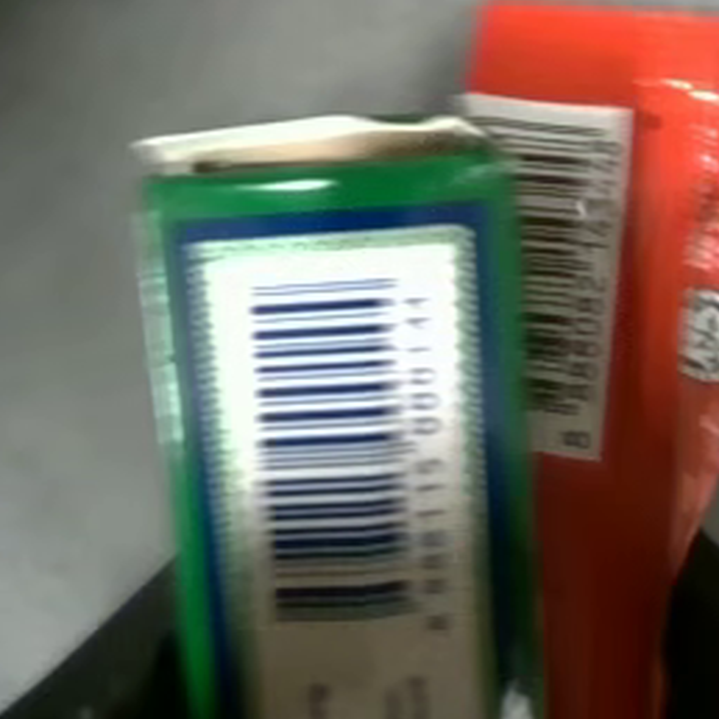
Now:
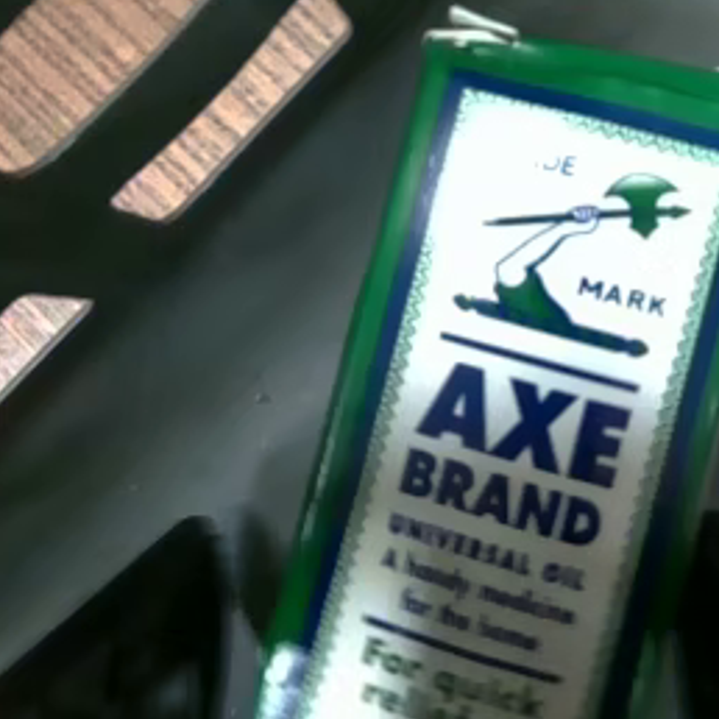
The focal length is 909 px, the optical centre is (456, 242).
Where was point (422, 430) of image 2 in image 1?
moved
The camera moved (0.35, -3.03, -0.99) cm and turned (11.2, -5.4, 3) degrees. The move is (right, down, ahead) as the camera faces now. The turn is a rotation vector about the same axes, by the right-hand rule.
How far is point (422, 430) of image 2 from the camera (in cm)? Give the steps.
Match in image 1: it moved, so can't triangulate
Estimated depth ≈ 7.5 cm
